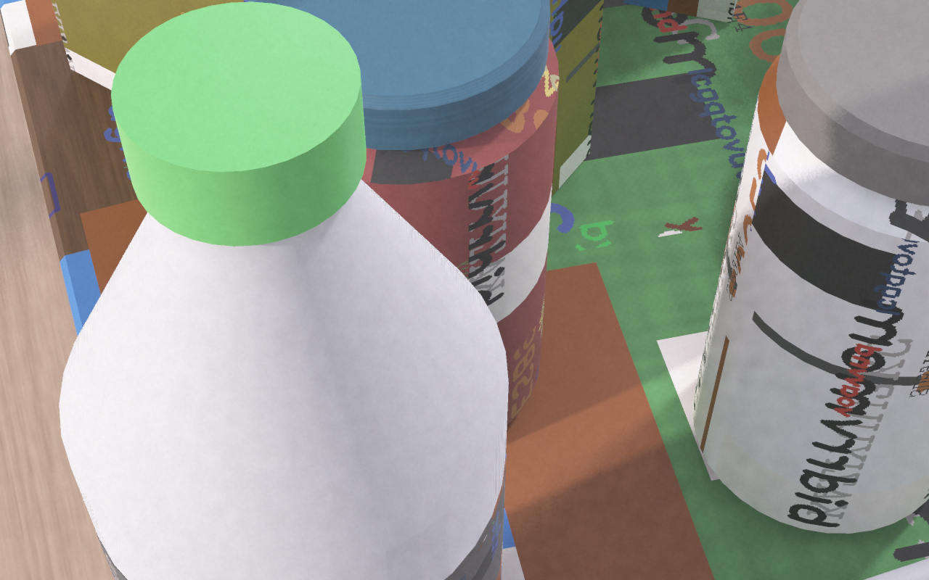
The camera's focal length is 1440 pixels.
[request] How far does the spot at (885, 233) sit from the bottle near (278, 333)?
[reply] 5.4 inches
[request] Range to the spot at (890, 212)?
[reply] 10.8 inches
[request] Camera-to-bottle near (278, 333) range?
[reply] 7.3 inches
